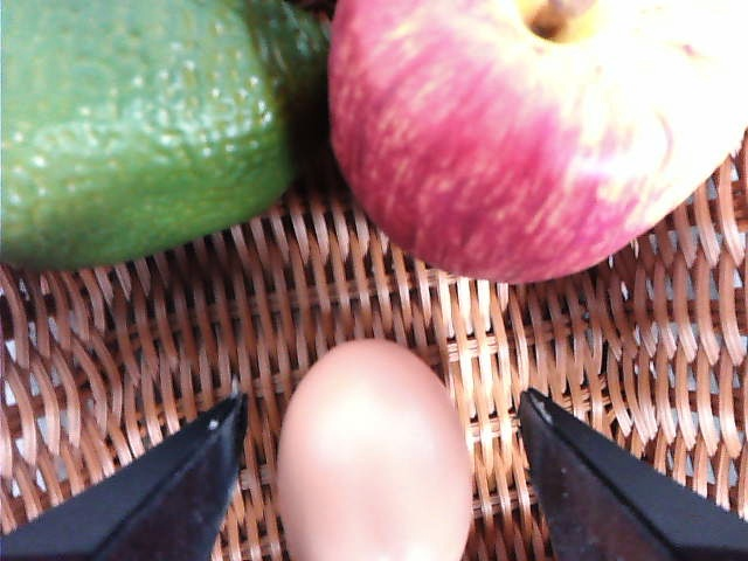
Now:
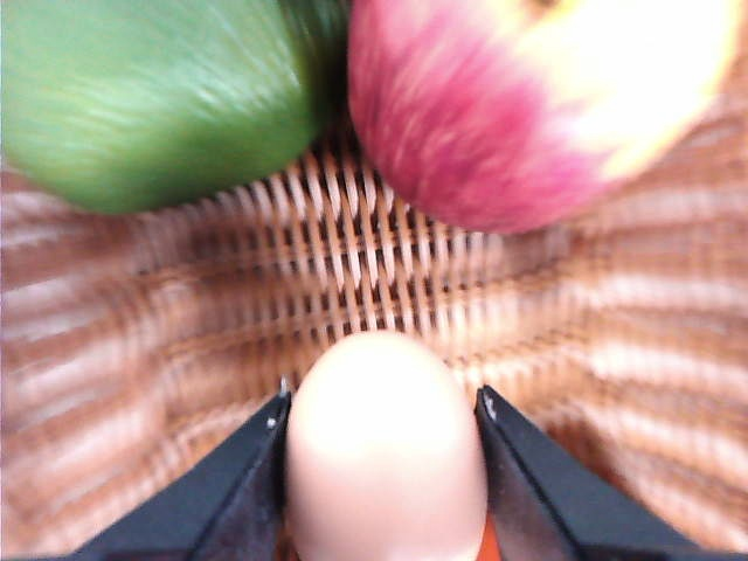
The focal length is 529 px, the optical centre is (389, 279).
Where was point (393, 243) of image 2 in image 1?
[389, 288]
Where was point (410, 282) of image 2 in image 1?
[410, 329]
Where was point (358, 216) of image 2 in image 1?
[349, 259]
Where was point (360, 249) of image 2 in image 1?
[352, 295]
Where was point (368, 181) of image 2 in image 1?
[360, 221]
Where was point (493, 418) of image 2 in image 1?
on the gripper
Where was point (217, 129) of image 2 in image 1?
[181, 174]
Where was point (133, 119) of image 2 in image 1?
[80, 167]
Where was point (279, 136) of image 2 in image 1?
[255, 179]
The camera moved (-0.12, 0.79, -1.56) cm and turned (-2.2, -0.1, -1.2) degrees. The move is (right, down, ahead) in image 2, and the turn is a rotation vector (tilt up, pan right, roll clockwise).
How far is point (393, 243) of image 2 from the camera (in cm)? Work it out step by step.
Match in image 1: (389, 288)
Lens distortion: small
Corrected for the turn = (389, 288) rotated by (2.2, 0.1, 1.2) degrees = (390, 268)
Parallax in y = 268 − 243 = 25 px
Pixels from centre = 268 − 279 = -11 px
Depth = (focal length × move down − pixels from centre × move ahead) / parallax = (529 × 0.79 − (-11) × (-1.56)) / 25 = (417.91 − 17.16) / 25 = 400.75 / 25 = 16.0 cm
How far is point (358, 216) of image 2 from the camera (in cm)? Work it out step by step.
Match in image 1: (349, 259)
Lens distortion: small
Corrected for the turn = (349, 259) rotated by (2.2, 0.1, 1.2) degrees = (350, 238)
Parallax in y = 238 − 216 = 22 px
Pixels from centre = 238 − 279 = -41 px
Depth = (focal length × move down − pixels from centre × move ahead) / parallax = (529 × 0.79 − (-41) × (-1.56)) / 22 = (417.91 − 63.96) / 22 = 353.95 / 22 = 16.1 cm
